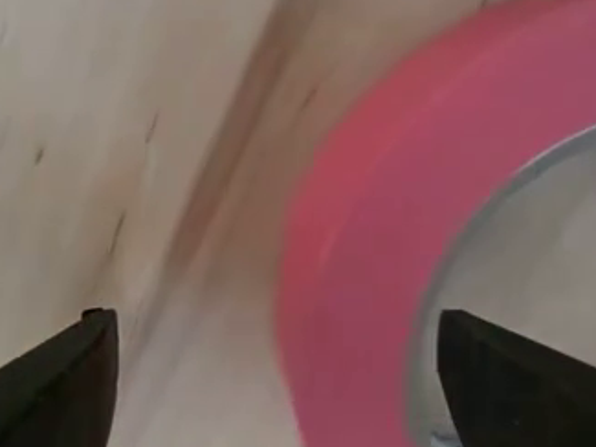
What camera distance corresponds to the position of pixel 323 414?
0.305 ft

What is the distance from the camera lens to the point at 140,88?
0.098 metres

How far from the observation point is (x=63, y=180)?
0.326 ft

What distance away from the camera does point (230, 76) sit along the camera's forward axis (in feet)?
0.330

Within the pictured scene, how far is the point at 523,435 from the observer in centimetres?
8.3

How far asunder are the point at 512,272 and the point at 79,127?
0.283 feet

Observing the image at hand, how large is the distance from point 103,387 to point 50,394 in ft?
0.068

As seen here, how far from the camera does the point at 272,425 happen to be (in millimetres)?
122

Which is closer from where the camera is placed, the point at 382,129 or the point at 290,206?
the point at 382,129

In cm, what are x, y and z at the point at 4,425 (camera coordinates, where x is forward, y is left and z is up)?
(6.1, 3.2, -2.2)

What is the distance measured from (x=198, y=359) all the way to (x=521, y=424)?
0.059m

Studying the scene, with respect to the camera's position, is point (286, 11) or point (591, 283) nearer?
point (286, 11)

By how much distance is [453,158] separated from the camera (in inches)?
3.41

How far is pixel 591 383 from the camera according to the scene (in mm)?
78

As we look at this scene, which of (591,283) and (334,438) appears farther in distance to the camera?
(591,283)

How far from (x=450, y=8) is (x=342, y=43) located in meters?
0.020

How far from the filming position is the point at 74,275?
0.105m

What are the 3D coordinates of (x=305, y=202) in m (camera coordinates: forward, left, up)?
(0.105, -0.001, 0.004)

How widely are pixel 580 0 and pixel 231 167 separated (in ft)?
0.188

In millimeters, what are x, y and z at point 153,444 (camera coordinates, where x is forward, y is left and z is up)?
(118, 30, -45)

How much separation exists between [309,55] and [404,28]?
0.017 meters
